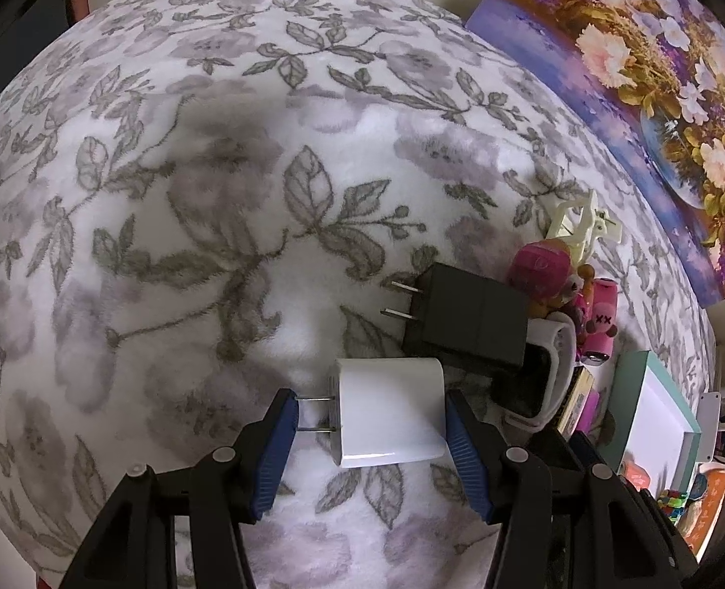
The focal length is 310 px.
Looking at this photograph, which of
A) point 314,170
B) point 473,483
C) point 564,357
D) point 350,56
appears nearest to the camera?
point 473,483

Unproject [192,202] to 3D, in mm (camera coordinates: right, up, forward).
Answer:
(-85, 48, 133)

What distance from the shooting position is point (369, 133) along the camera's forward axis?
0.17 m

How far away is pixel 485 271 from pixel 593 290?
2.64 inches

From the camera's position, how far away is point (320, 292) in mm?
140

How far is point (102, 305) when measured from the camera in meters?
0.11

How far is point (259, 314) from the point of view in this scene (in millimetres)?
131

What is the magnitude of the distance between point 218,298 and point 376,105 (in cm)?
13.9

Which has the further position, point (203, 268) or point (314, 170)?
point (314, 170)

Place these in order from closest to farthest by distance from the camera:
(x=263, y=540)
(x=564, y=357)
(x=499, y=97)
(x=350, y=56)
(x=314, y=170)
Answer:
1. (x=263, y=540)
2. (x=564, y=357)
3. (x=314, y=170)
4. (x=350, y=56)
5. (x=499, y=97)

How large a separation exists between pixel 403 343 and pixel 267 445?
0.270 feet

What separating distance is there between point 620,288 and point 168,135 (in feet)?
1.17

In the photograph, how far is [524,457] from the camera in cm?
6.8

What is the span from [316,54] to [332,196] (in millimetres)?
139

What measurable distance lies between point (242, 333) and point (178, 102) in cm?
15.0

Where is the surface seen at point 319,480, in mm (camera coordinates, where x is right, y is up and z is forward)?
(-20, -83, 119)

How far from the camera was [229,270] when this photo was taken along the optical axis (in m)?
0.13

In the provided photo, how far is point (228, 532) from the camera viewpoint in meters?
0.04

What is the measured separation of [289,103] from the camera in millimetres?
151

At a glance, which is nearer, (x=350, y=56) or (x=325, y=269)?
(x=325, y=269)

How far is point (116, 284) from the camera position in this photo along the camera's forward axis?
11.5 cm

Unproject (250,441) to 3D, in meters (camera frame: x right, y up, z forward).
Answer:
(-0.033, -0.042, 0.078)

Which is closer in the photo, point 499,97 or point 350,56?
point 350,56
